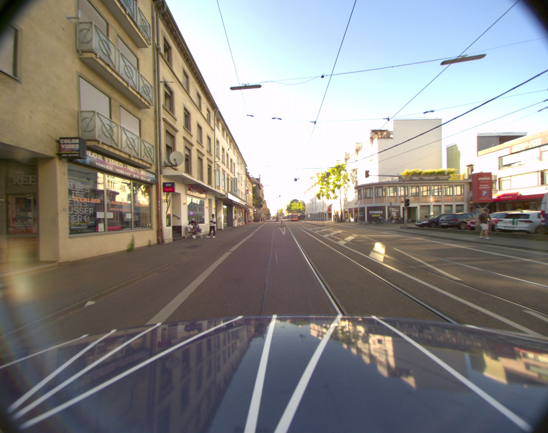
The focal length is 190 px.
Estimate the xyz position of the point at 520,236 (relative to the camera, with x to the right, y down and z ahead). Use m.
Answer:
(11.29, 0.81, 8.85)

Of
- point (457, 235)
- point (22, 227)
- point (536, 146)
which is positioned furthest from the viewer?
point (536, 146)

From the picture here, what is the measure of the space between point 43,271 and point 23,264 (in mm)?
1011

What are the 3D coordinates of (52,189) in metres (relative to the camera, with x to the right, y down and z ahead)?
(-6.34, -0.84, 5.48)

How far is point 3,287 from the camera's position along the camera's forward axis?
4.39 metres

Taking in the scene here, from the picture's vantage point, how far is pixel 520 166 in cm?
2549

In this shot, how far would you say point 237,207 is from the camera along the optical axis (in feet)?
109

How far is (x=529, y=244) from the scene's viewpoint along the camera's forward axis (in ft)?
23.7

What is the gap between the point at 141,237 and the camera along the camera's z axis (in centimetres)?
908

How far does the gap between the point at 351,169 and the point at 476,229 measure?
38292mm

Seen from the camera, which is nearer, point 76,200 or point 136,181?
point 76,200

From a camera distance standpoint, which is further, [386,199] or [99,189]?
[386,199]

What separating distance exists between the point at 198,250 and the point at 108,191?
4.51 metres

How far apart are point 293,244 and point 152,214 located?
7388 mm

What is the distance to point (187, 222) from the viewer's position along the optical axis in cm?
1395

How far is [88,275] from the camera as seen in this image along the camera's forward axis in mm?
5491

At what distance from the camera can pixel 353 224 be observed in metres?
20.6

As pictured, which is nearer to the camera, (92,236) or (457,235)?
(92,236)

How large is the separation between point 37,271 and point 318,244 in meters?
9.20

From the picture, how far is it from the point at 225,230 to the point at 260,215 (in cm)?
5266

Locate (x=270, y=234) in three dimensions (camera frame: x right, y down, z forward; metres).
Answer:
(-0.46, 1.54, 19.27)

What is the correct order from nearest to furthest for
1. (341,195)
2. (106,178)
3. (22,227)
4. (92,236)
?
(22,227) → (106,178) → (92,236) → (341,195)

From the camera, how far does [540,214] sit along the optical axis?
10.1m
